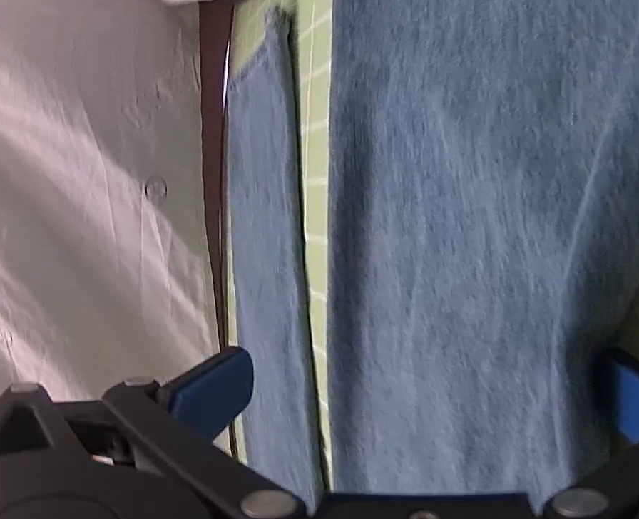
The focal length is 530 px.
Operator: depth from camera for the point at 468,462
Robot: Approximately 0.205 metres
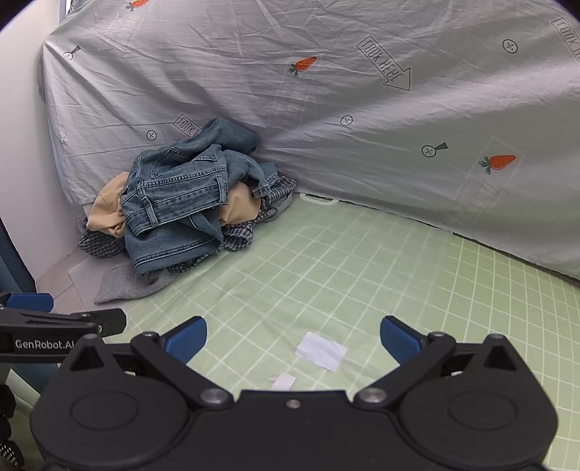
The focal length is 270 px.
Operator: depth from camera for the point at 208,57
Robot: Approximately 0.495 metres
